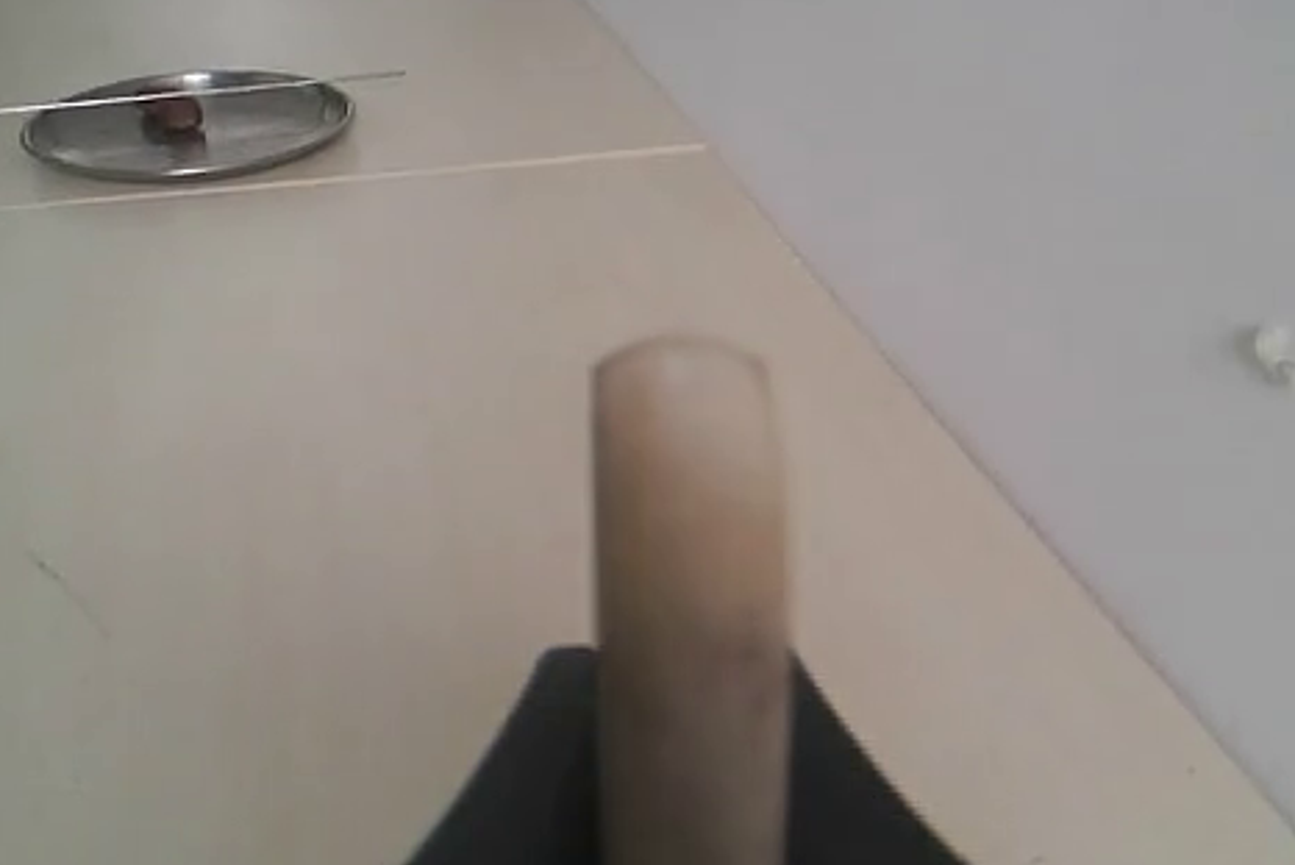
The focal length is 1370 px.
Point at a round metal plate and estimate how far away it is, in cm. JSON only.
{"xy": [265, 120], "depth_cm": 89.6}
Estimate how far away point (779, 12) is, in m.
0.713
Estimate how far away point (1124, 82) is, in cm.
42.4
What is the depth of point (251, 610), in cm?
47.4
